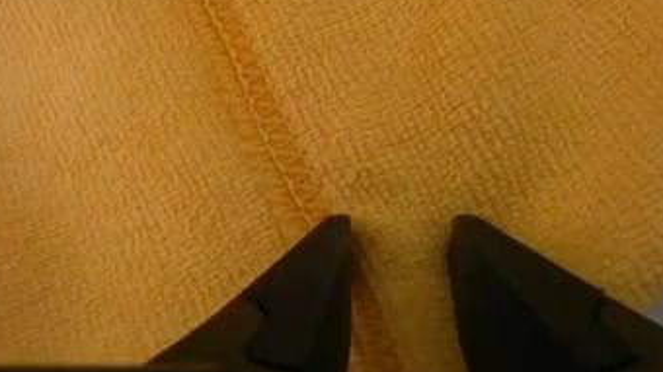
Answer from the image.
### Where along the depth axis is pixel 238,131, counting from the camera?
About 11.8 centimetres

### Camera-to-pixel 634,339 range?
About 6.4 centimetres

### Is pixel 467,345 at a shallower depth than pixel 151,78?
Yes

